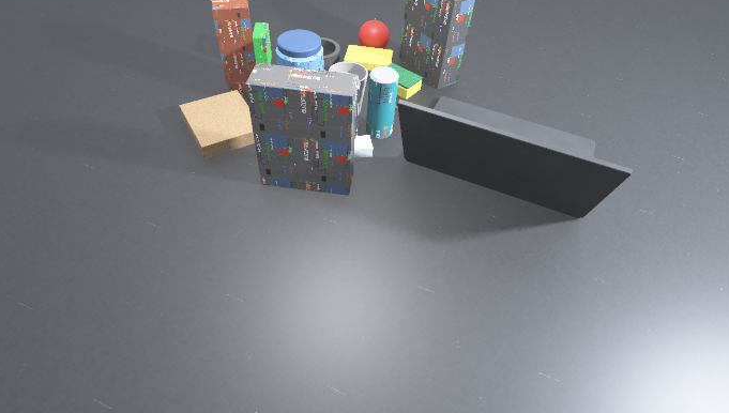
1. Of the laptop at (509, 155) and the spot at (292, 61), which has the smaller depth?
The laptop at (509, 155).
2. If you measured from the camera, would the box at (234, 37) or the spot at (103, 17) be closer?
The box at (234, 37).
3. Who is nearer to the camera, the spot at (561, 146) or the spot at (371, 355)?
The spot at (371, 355).
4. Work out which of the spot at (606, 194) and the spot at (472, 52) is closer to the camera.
The spot at (606, 194).
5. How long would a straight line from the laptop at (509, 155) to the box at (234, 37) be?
~22 inches.
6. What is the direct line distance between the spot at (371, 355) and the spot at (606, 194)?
~16 inches.
